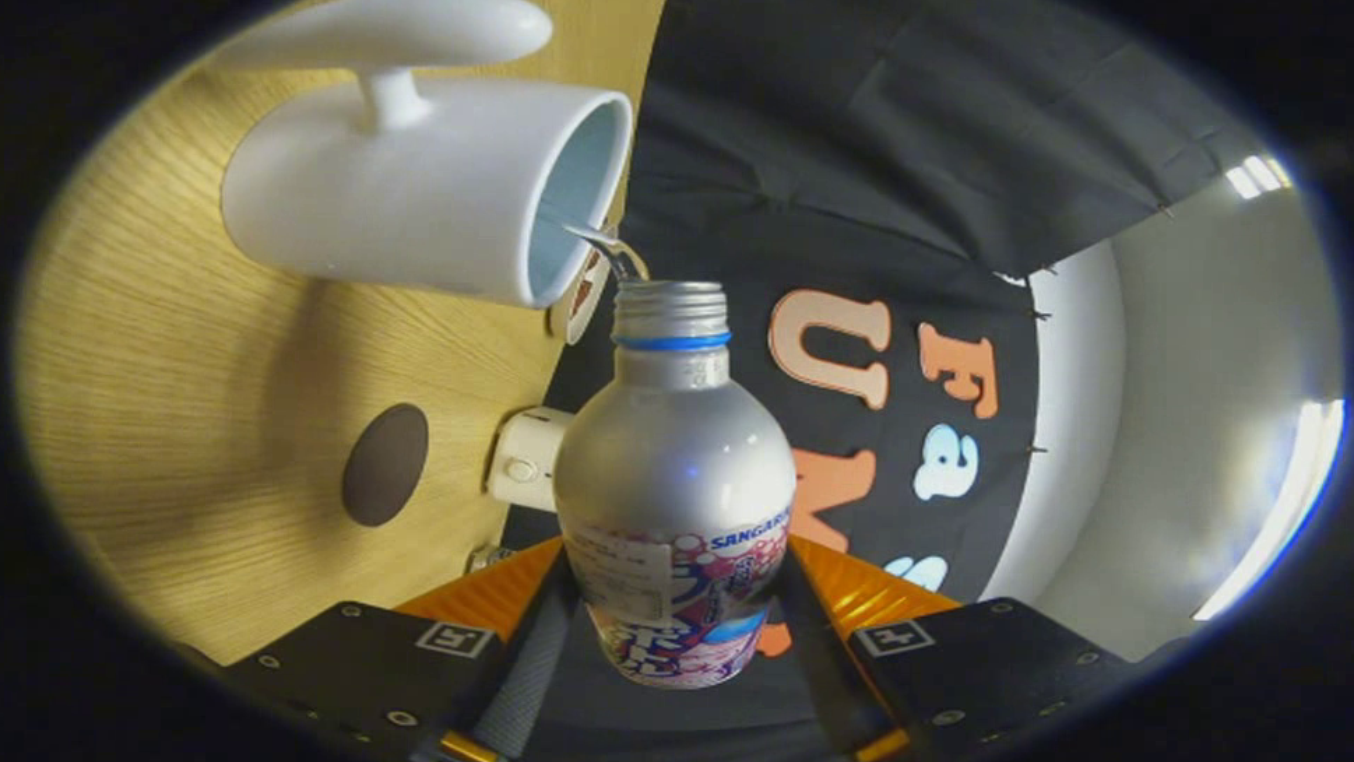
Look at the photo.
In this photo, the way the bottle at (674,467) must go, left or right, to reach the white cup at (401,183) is left.
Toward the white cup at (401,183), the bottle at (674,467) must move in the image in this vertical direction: up.
